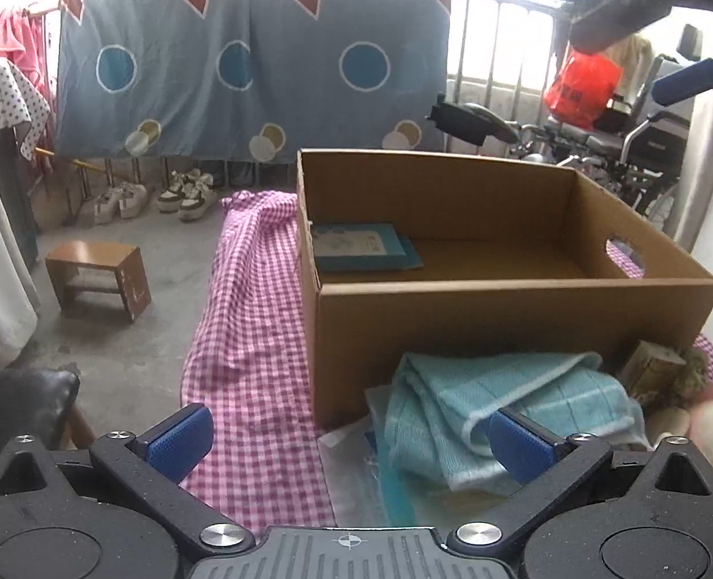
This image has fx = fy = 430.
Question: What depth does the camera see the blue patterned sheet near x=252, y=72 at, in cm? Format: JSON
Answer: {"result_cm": 153.3}

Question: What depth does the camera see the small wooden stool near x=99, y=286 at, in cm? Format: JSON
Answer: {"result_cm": 104.4}

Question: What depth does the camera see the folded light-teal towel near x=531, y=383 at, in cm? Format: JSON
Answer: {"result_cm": 21.3}

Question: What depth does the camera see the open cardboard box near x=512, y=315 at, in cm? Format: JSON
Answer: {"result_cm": 25.6}

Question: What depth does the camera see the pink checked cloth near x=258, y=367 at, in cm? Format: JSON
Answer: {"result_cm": 33.0}

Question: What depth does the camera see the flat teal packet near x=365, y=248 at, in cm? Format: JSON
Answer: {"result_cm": 45.1}

